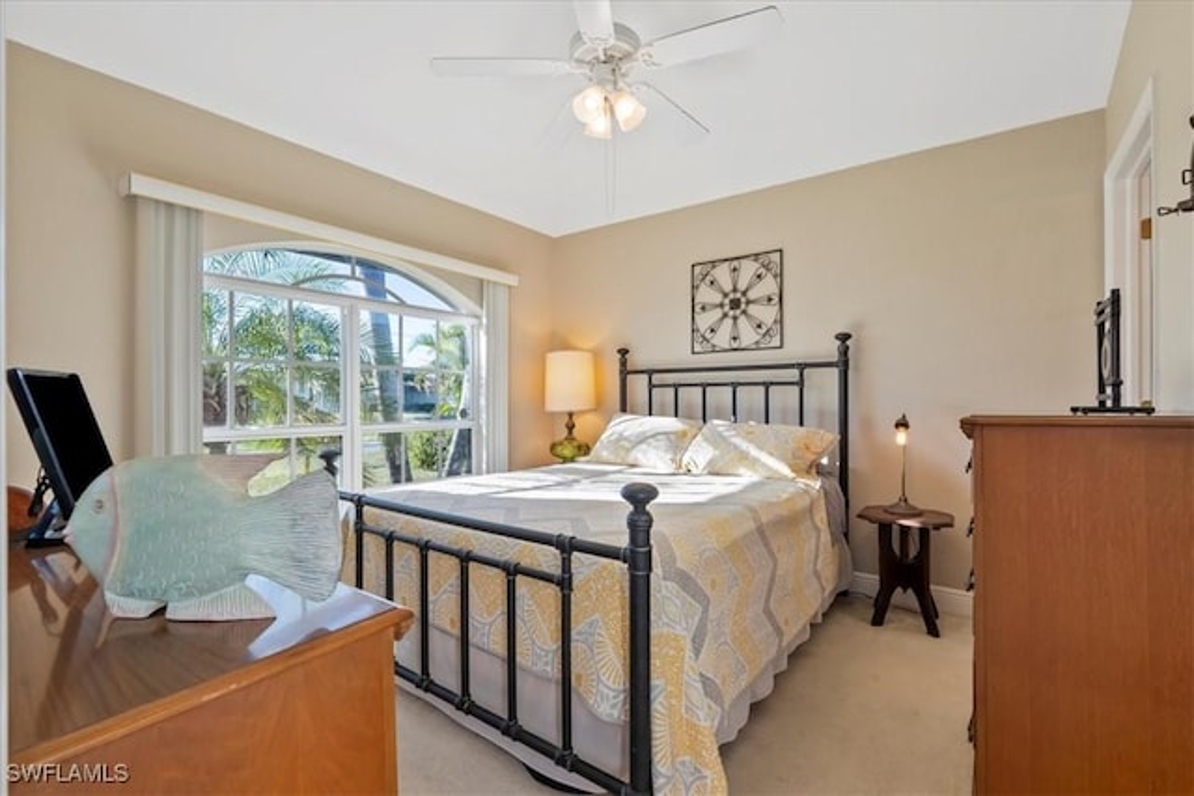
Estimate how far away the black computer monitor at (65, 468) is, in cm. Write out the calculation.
Endpoints: (33, 369), (54, 544)
True size ≈ 32.6 cm
Size in pixels = √((54 − 33)² + (544 − 369)²) = 176 px
Focal length ≈ 570 px
Distance from the camera = focal length × true size / size in pixels = 570 × 32.6 / 176 = 105.6 cm
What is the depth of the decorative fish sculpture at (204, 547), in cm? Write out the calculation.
Endpoints: (66, 540), (342, 540)
True size ≈ 34.3 cm
Size in pixels = 342 − 66 = 276 px
Distance from the camera = focal length × true size / size in pixels = 570 × 34.3 / 276 = 70.8 cm
